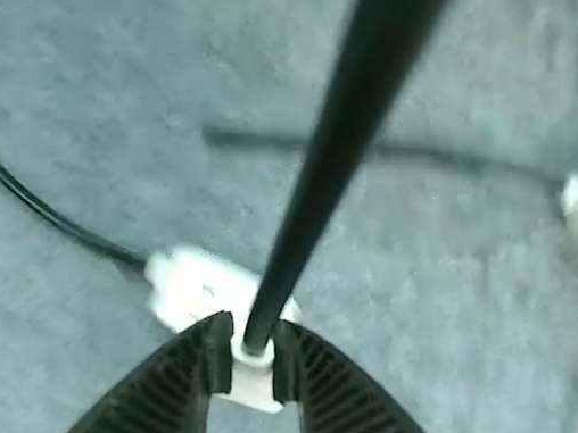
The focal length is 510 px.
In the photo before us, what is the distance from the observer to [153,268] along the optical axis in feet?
0.651

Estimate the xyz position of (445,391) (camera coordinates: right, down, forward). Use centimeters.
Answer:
(6.0, 6.8, 19.6)

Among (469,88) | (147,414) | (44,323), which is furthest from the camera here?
(44,323)

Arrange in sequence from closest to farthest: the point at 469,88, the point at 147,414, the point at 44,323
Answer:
1. the point at 147,414
2. the point at 469,88
3. the point at 44,323

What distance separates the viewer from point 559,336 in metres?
0.191

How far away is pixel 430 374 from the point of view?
0.644ft

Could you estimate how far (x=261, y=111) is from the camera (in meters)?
0.197

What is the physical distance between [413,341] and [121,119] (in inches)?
5.61

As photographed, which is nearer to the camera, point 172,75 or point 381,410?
point 381,410

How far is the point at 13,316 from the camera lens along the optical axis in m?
0.212

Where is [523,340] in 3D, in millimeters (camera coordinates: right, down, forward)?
(88, 47, 192)

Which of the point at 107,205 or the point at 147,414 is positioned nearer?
the point at 147,414

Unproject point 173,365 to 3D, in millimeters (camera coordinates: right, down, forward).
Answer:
(-24, 30, 104)

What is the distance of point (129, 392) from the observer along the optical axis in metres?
0.094

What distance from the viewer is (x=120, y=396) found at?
0.304 ft

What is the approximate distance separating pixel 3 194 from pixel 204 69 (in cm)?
9.6

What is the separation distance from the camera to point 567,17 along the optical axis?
185 millimetres

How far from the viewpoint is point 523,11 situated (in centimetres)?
18.7

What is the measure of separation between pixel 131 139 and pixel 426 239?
120 millimetres

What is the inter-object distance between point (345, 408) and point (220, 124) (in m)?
0.132

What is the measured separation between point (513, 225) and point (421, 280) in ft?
0.127

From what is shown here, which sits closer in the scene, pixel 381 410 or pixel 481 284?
pixel 381 410

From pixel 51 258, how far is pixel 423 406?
16.0 cm
